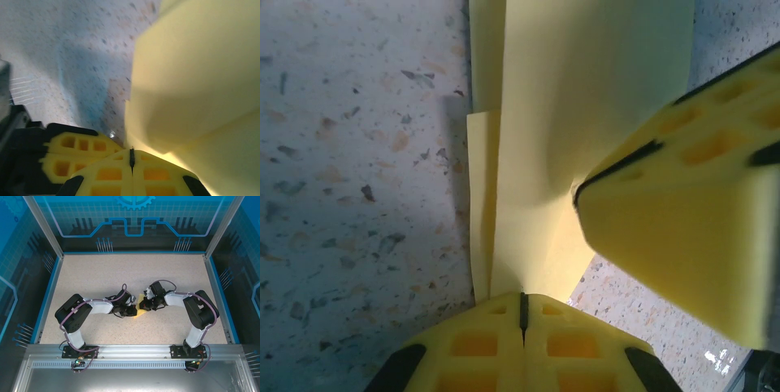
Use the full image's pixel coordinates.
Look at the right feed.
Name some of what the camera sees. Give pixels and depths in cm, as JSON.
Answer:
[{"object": "folded yellow paper", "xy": [585, 122], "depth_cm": 9.4}]

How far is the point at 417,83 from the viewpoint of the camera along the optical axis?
0.066 m

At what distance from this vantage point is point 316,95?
0.056m

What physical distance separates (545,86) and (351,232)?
5.7 cm

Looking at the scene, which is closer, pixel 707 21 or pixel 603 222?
pixel 603 222

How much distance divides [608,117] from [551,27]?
0.109 feet

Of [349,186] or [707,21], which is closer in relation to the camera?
[349,186]

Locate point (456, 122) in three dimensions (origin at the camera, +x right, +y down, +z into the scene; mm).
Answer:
(-14, -17, 73)

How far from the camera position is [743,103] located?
6.3 centimetres

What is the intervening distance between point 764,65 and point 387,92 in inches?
3.31

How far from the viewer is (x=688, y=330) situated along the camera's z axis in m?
0.176

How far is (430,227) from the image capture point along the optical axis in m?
0.074

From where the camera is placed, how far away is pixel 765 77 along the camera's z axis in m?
0.068

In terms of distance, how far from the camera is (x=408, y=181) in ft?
0.225

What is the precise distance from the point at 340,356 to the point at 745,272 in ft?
0.261

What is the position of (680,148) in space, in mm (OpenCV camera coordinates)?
(32, -9, 62)

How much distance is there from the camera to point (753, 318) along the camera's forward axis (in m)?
0.053
